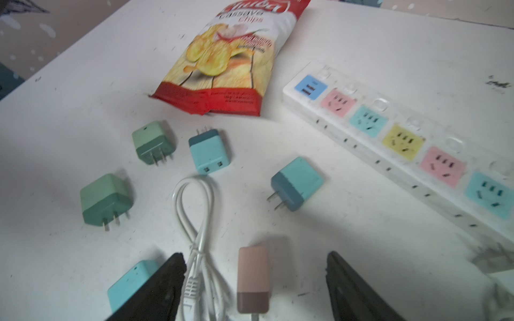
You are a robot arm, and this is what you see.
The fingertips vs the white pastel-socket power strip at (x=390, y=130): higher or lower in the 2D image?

Lower

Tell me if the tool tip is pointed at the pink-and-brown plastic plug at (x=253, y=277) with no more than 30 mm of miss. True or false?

False

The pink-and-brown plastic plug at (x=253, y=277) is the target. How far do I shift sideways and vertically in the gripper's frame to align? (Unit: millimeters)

1 left, 65 down

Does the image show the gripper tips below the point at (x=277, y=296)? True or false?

False

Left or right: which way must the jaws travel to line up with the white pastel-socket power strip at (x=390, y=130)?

right

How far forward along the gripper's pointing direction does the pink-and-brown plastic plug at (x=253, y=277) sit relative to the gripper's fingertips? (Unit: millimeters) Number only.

31

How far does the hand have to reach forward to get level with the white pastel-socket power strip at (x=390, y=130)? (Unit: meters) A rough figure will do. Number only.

0.14

